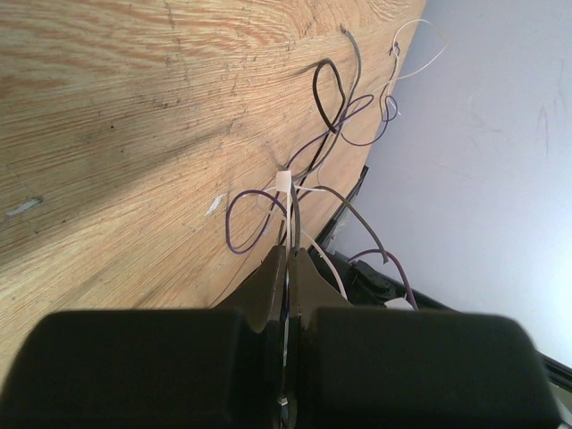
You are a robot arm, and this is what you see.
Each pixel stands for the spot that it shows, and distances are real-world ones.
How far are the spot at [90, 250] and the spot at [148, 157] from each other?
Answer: 3.9 cm
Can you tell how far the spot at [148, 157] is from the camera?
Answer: 12.9 cm
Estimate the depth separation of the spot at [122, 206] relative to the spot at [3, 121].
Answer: 4.8 cm
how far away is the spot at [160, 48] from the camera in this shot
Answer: 11.1 cm
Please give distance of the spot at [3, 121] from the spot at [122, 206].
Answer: 5.2 cm
